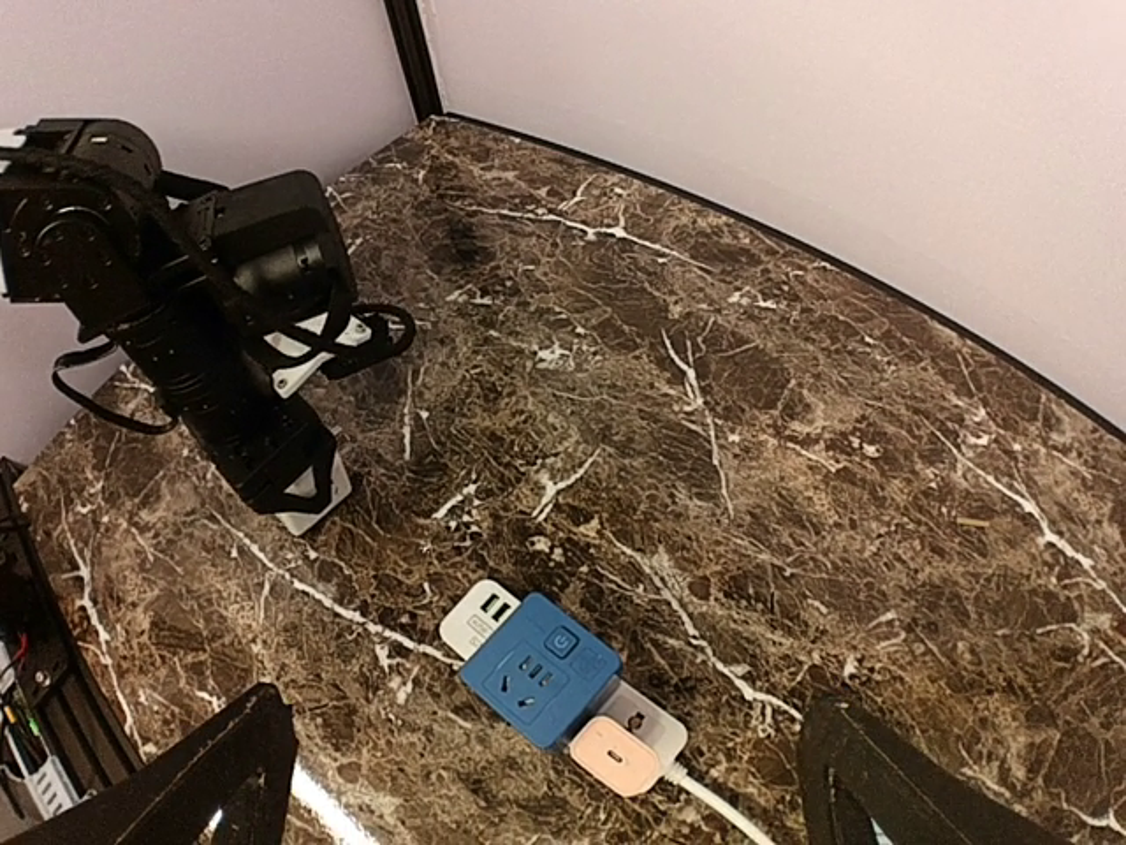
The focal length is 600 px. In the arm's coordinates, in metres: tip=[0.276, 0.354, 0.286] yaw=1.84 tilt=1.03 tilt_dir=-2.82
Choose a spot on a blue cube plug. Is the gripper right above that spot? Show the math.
Blue cube plug: pixel (546, 673)
Spot straight below the gripper: (586, 759)
Error right in the picture ≈ -0.019 m
Error up in the picture ≈ 0.041 m
Picture right, in the arm's axes = (cos(yaw), sin(yaw)) = (cos(1.84), sin(1.84)) = (-0.266, 0.964)
Picture up, in the arm's axes = (-sin(yaw), cos(yaw)) = (-0.964, -0.266)
Move = error right × picture right + error up × picture up = -0.019 × (-0.266, 0.964) + 0.041 × (-0.964, -0.266) = (-0.034, -0.029) m
Goal = tip + move = (0.276, 0.354) + (-0.034, -0.029) = (0.242, 0.325) m
Distance to move = √((-0.034)² + (-0.029)²) = 0.045 m
Lined up (within 0.02 m)? 0.045 ≥ 0.02, so no
